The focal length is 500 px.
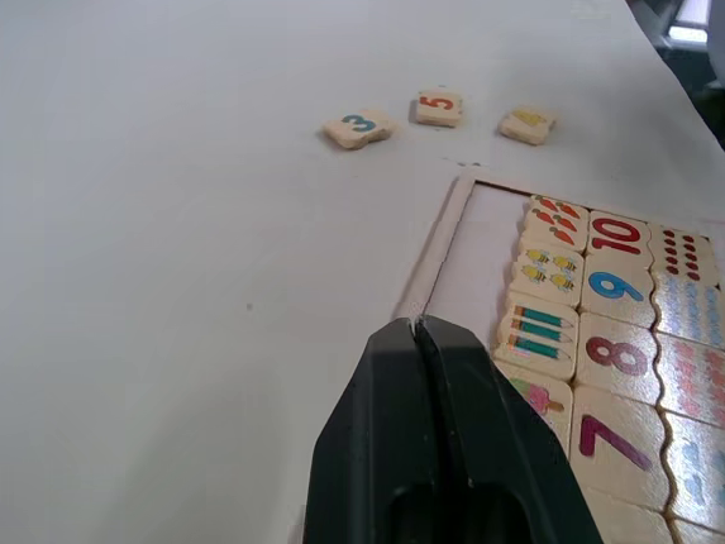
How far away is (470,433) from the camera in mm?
63

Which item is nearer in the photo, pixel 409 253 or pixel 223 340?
pixel 223 340

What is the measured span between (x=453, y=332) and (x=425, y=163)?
195 mm

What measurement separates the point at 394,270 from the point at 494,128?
0.490 feet

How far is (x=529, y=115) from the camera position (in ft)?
1.016

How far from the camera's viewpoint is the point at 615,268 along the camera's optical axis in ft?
0.691

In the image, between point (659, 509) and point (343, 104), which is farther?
point (343, 104)

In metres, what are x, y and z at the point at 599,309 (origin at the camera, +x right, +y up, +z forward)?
(0.093, -0.015, 0.193)

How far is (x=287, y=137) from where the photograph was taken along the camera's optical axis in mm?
279

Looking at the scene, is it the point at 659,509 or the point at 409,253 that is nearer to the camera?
the point at 659,509

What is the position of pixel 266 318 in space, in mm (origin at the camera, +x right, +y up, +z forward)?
(-35, -17, 183)

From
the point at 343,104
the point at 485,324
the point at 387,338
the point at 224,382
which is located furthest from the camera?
the point at 343,104

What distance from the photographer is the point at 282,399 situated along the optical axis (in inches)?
6.25

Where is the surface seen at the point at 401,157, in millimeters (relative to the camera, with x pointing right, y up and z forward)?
(21, 62, 273)

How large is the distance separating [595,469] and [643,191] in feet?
0.584

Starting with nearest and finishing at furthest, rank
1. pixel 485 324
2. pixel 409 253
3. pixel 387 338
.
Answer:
1. pixel 387 338
2. pixel 485 324
3. pixel 409 253

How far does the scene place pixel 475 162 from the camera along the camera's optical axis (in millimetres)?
274

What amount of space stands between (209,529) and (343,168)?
0.592ft

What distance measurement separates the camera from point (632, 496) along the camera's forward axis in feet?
0.458

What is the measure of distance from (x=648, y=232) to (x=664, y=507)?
135 millimetres

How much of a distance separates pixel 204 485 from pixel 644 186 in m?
0.261

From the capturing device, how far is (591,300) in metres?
0.196

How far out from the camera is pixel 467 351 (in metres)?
0.079
